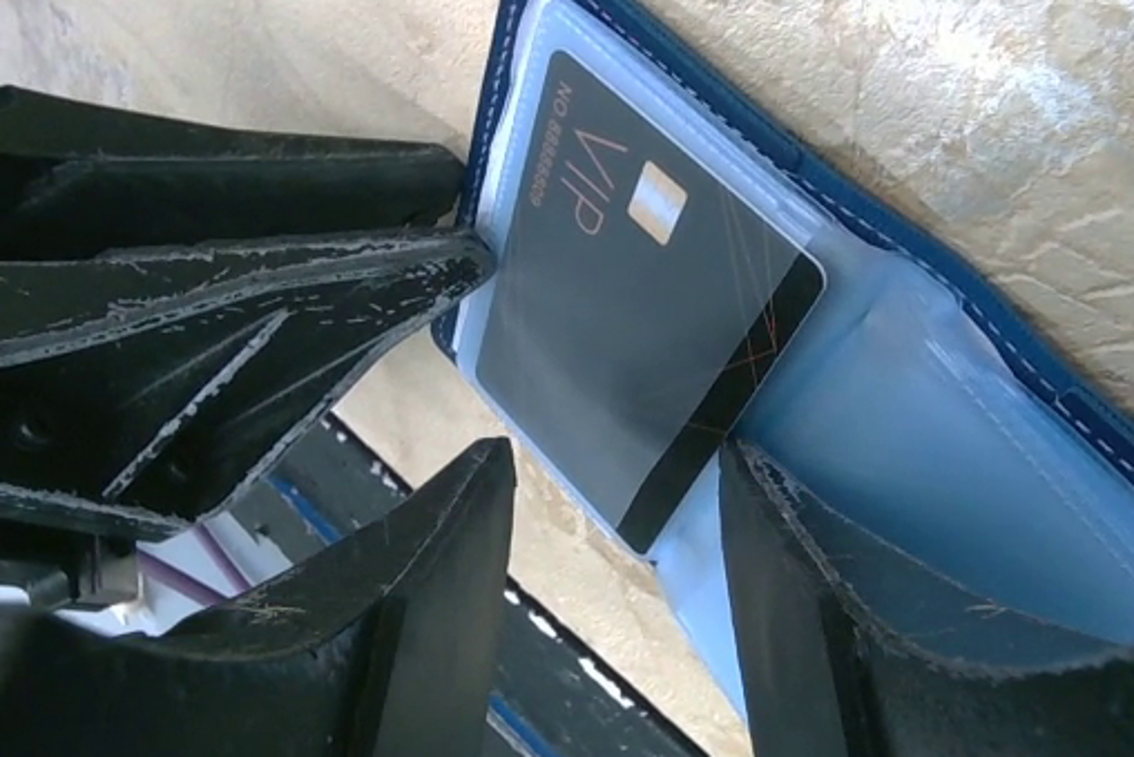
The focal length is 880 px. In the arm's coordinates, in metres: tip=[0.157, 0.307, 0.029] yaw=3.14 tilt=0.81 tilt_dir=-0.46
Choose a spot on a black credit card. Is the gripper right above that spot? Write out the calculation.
Black credit card: pixel (650, 300)
Where the gripper would land: (650, 433)
Offset right in the image ~ 0.001 m
Offset up in the image ~ 0.027 m
Image right, in the arm's axes = (cos(yaw), sin(yaw)) = (cos(3.14), sin(3.14)) = (-1.000, 0.002)
Image up, in the arm's axes = (-sin(yaw), cos(yaw)) = (-0.002, -1.000)
Move = offset right * image right + offset up * image up = 0.001 * (-1.000, 0.002) + 0.027 * (-0.002, -1.000) = (-0.001, -0.027) m
New position = tip + move = (0.157, 0.307) + (-0.001, -0.027) = (0.156, 0.280) m
Length of the move = sqrt((-0.001)**2 + (-0.027)**2) = 0.027 m
Lined up (within 0.02 m)? 0.027 >= 0.02, so no
